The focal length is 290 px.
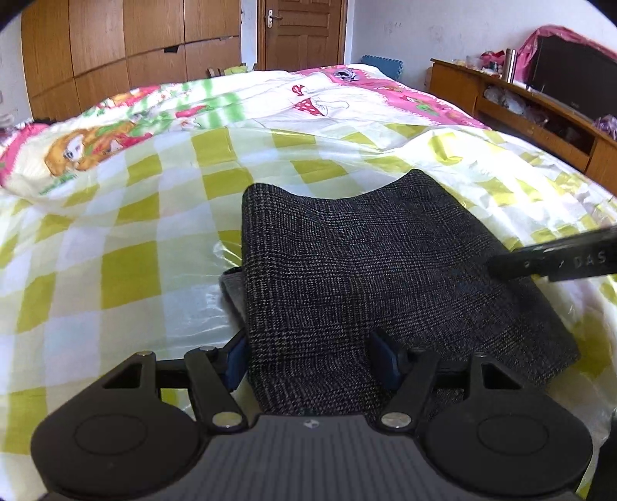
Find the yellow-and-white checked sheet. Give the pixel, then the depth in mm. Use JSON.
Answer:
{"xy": [126, 246], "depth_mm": 217}

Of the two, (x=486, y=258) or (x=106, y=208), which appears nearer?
(x=486, y=258)

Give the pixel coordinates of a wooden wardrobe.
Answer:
(126,51)

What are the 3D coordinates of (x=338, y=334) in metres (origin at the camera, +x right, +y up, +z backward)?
(0.014, -0.036, -0.146)

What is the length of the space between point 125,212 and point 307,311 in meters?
0.262

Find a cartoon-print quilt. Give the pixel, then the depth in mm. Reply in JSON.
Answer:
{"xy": [247, 99], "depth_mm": 543}

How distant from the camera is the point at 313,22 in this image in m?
1.988

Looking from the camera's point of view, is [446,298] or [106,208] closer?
[446,298]

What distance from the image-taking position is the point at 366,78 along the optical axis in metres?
0.976

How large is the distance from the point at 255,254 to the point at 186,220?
0.140 meters

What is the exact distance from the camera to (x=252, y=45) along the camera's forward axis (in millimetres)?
1981

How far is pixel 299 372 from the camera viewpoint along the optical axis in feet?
0.417

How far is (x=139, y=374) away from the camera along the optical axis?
0.259ft

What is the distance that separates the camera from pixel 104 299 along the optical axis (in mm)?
180

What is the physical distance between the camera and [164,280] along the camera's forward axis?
0.201 metres

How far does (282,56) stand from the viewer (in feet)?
7.059

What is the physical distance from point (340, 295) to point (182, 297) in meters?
0.115

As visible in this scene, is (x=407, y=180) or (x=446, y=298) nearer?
(x=446, y=298)

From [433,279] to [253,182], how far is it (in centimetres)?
21.4

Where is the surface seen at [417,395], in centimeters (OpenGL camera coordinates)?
(2.9, -3.5, -6.8)

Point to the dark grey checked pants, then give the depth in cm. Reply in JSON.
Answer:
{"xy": [366, 266], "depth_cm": 17.6}

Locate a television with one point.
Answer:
(568, 74)
